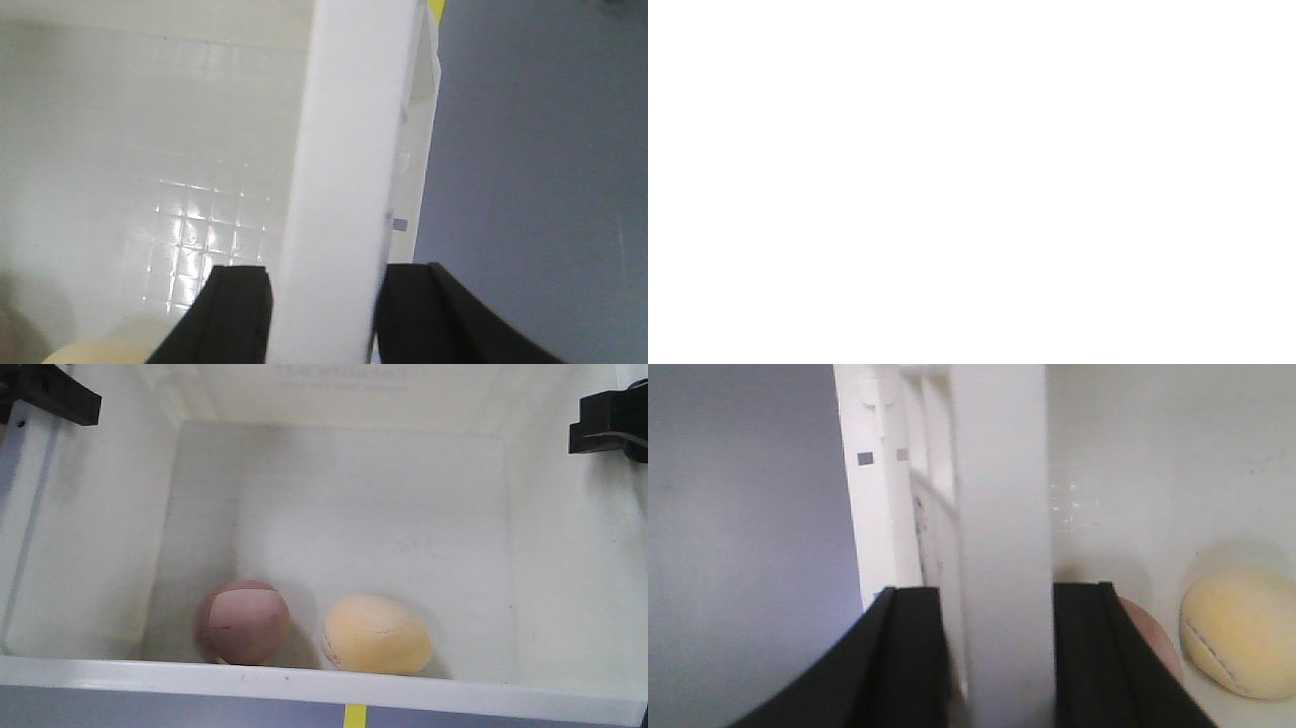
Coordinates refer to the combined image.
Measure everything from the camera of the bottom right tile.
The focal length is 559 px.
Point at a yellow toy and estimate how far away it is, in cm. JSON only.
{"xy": [1260, 631], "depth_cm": 30.4}
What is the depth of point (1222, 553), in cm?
36.4
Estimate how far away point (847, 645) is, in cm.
8.5
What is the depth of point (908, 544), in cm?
28.3
